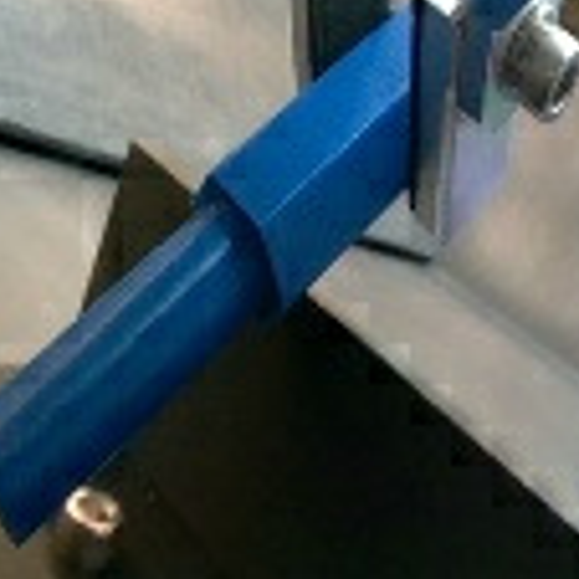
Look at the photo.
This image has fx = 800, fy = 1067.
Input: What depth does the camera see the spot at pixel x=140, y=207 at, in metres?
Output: 0.168
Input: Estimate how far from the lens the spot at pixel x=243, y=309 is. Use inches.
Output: 4.8
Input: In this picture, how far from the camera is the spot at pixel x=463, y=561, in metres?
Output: 0.119
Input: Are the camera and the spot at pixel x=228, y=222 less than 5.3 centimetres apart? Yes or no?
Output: No
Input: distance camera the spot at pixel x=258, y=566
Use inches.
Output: 5.6
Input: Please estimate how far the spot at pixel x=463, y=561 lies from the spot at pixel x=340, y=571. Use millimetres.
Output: 22
